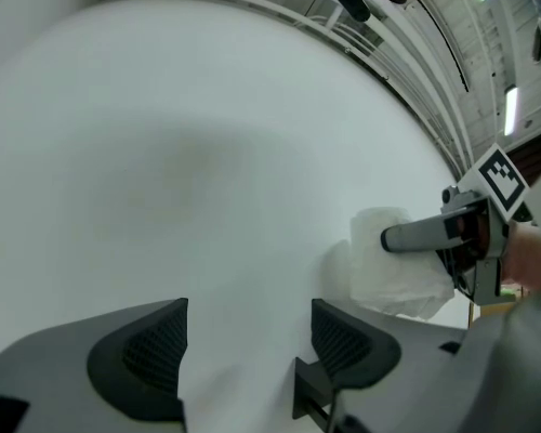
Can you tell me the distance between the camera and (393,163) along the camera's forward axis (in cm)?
34.2

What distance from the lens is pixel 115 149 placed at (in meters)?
0.118

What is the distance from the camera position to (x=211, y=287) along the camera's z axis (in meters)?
0.128

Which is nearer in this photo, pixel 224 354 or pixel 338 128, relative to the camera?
pixel 224 354

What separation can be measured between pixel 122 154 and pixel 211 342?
0.201 meters

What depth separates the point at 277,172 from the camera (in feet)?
0.646

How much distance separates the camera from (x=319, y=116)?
0.888ft

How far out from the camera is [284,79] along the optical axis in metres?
0.268

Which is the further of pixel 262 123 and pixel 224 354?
pixel 262 123

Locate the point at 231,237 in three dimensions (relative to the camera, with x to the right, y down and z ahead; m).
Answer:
(-0.037, 0.020, 0.149)

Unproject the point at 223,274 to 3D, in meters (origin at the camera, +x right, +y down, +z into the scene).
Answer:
(-0.041, 0.052, 0.136)

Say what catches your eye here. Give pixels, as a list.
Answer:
- roll [390, 267]

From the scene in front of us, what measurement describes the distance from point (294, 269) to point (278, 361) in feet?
0.322

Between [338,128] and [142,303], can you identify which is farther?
[338,128]

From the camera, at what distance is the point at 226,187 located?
0.530ft

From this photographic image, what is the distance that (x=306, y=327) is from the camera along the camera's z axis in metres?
0.156

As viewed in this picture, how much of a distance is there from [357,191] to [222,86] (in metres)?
0.271

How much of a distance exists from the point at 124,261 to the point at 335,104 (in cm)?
43.5
